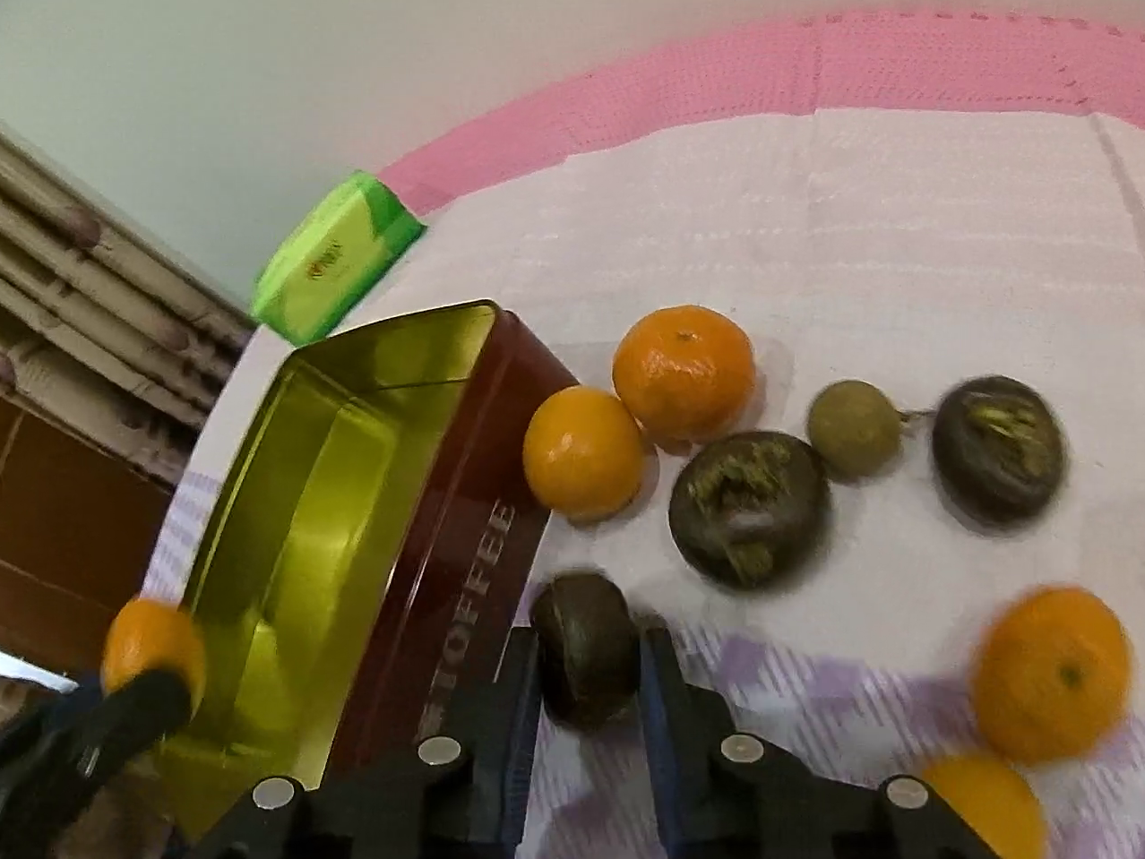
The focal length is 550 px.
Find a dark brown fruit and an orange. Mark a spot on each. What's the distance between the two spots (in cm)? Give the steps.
Dark brown fruit: pixel (749, 511), depth ≈ 11.6 cm
Orange: pixel (684, 370), depth ≈ 13.5 cm
Difference in the image plane ≈ 3.7 cm
Depth difference = 13.5 - 11.6 = 1.9 cm
Distance = sqrt(difference in the image plane^2 + depth difference^2) = sqrt(3.7^2 + 1.9^2) = 4.2 cm
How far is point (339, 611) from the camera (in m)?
0.219
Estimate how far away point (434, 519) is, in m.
0.135
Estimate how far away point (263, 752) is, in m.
0.210
